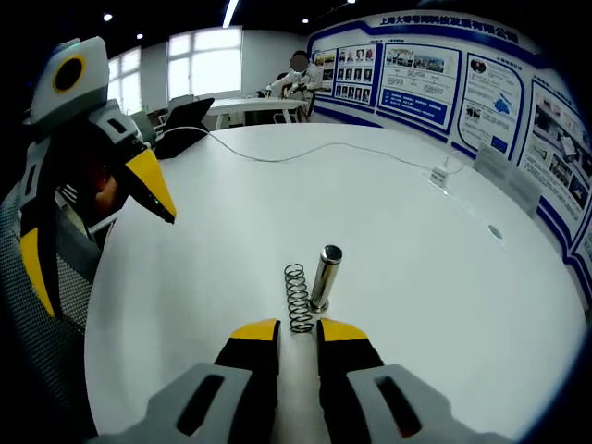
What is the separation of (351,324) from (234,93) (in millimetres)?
4792

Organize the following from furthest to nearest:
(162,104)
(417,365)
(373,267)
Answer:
1. (162,104)
2. (373,267)
3. (417,365)

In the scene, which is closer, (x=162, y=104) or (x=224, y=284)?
(x=224, y=284)

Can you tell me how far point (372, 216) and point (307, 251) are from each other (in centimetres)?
10.1

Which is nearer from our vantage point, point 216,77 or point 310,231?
point 310,231

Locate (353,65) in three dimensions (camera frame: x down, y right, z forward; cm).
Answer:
(-271.9, 90.0, 230.1)

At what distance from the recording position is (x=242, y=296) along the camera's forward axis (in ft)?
0.448

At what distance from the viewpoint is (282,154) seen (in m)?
0.367

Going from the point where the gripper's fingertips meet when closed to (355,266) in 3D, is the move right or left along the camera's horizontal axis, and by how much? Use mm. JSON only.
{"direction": "right", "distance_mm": 46}

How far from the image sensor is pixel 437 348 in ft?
0.335

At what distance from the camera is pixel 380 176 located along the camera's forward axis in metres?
0.326

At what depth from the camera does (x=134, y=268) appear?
0.138m

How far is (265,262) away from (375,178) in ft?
0.814

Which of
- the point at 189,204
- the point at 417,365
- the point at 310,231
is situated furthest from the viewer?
the point at 189,204

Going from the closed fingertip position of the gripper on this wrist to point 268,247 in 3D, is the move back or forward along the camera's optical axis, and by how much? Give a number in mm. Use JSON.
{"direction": "forward", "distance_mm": 52}

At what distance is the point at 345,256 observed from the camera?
17.5cm

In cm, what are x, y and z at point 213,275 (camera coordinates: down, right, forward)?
(3.9, -7.2, 14.8)

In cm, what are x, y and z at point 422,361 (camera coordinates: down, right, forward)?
(9.8, 9.0, 9.7)

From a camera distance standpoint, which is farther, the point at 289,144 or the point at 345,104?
the point at 345,104

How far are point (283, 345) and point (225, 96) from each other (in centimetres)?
478.0

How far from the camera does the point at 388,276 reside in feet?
0.521

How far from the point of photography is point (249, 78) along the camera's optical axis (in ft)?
10.896

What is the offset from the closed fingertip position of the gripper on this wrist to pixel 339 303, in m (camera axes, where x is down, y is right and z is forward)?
(-0.004, 0.026, 0.012)

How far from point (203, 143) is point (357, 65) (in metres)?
3.249

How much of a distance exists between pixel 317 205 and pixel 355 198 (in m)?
0.060

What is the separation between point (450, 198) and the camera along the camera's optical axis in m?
0.300

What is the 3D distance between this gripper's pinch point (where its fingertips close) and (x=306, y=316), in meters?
0.002
